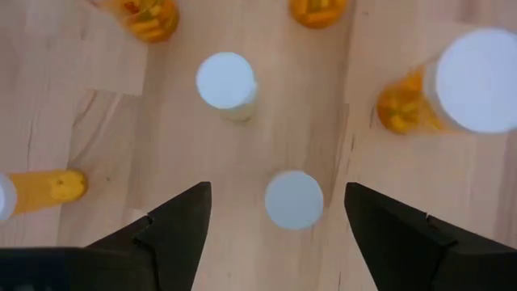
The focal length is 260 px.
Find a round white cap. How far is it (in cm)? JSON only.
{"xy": [293, 191], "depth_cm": 11.6}
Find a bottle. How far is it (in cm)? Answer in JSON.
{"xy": [317, 13], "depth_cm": 16.7}
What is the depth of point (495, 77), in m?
0.108
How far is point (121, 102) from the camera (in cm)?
18.3
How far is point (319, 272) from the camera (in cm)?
17.8
